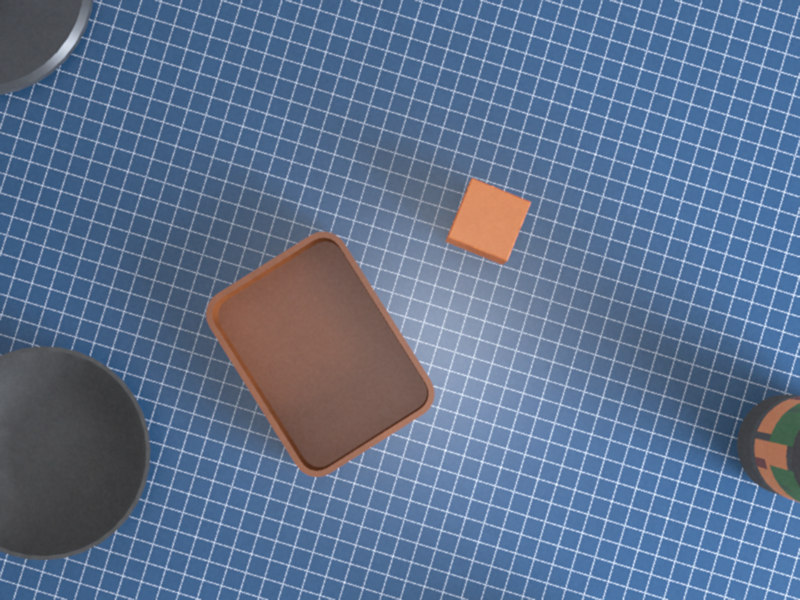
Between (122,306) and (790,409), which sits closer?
(790,409)

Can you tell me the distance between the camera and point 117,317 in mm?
1112

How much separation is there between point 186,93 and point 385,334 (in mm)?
238

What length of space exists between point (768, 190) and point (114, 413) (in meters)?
0.522

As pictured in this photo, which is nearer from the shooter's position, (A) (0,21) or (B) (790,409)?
(B) (790,409)

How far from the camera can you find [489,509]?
1.109m

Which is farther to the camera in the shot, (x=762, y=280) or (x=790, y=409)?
(x=762, y=280)

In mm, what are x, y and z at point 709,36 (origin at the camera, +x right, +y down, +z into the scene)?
(236, -201, 1124)

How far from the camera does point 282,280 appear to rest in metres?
1.111

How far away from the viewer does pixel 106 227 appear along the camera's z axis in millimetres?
1114

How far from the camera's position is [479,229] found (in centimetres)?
107.0

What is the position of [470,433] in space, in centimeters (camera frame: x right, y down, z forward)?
(5.3, 10.1, 111.1)

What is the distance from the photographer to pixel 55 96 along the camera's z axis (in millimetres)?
1117

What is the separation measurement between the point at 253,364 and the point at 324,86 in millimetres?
218

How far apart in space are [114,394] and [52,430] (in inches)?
2.28

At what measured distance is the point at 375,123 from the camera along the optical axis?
1119 mm

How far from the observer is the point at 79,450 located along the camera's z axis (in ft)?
3.621
